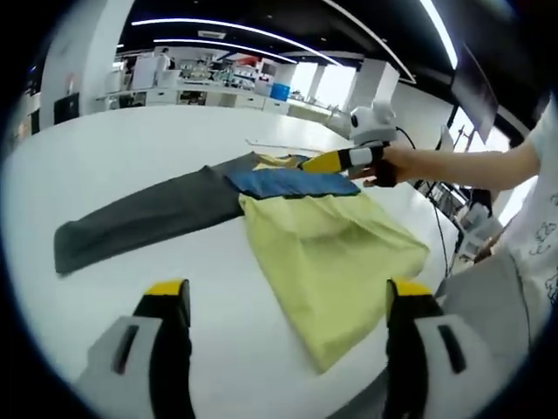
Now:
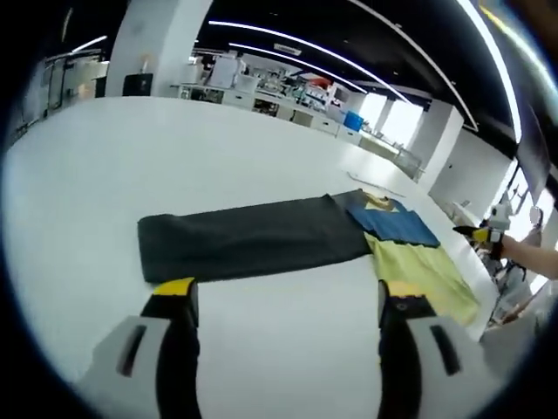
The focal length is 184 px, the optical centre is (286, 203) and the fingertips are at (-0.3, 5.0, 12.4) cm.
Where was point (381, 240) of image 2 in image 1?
[260, 198]
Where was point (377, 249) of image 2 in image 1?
[249, 208]
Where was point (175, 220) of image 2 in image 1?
[76, 223]
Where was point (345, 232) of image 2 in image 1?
[213, 198]
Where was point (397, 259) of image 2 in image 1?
[273, 215]
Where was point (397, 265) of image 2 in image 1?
[273, 221]
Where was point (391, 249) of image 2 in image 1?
[273, 205]
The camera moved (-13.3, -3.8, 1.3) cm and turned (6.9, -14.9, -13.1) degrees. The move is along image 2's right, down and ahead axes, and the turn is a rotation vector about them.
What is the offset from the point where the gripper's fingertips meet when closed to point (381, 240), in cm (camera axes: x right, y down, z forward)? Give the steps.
In image 1: (260, 198)
Lens distortion: too large to triangulate
Estimated depth ≈ 29.5 cm
Right of the camera ≈ 17.1 cm
Down from the camera ≈ 6.6 cm
Offset = (right, down, depth) − fingertips = (17.1, 6.6, 29.5) − (-0.3, 5.0, 12.4) = (17.4, 1.6, 17.1) cm
Between the fingers? no
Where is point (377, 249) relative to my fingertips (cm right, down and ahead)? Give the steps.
In image 1: (249, 208)
Lens distortion: too large to triangulate
Estimated depth ≈ 26.4 cm
Right of the camera ≈ 14.7 cm
Down from the camera ≈ 7.3 cm
Offset = (right, down, depth) − fingertips = (14.7, 7.3, 26.4) − (-0.3, 5.0, 12.4) = (15.0, 2.3, 14.0) cm
Between the fingers? no
